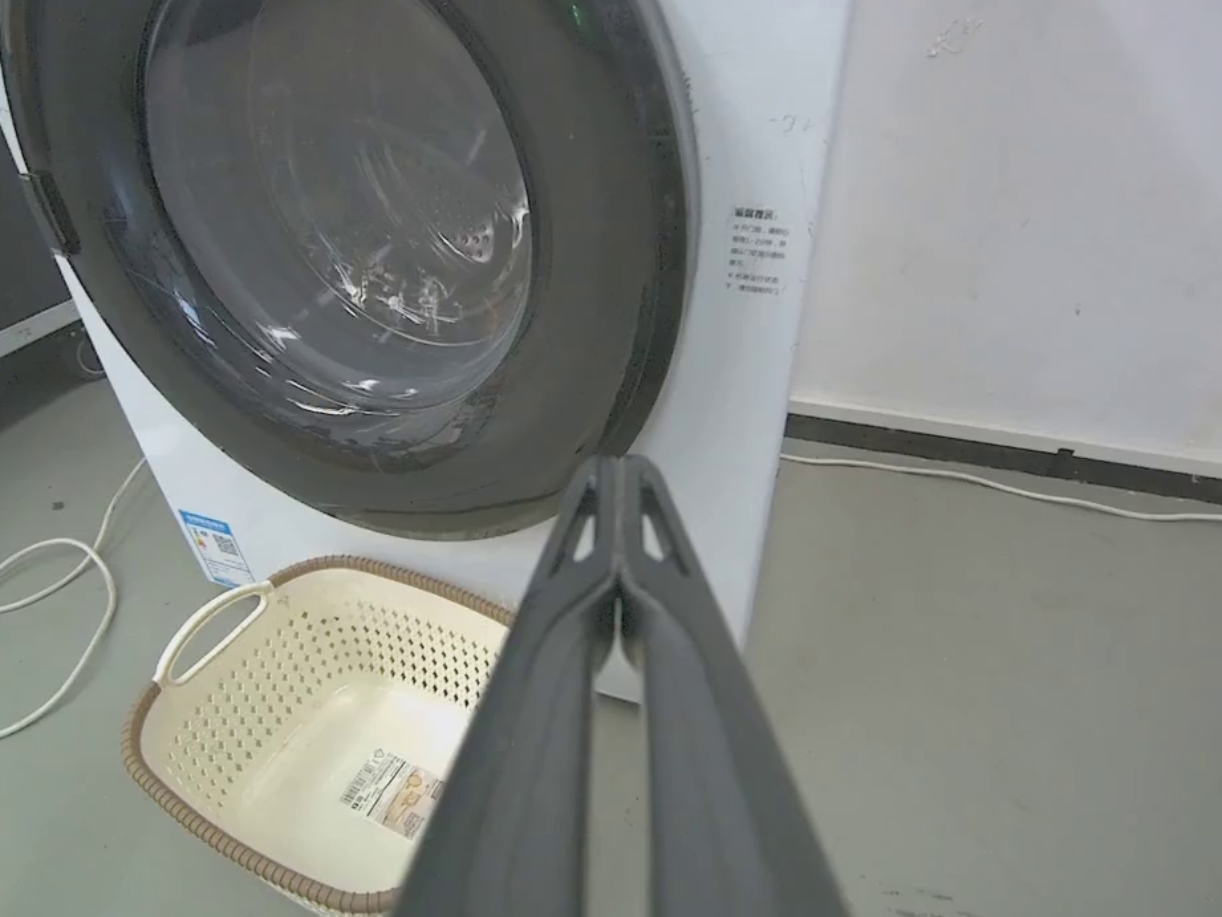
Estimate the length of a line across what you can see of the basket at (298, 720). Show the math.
Real size ≈ 25.8 cm
Endpoints: (239, 863), (365, 561)
Size in pixels = √((365 - 239)² + (863 - 561)²) = 327 px
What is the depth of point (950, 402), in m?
0.91
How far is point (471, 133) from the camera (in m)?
0.40
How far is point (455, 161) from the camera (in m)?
0.41
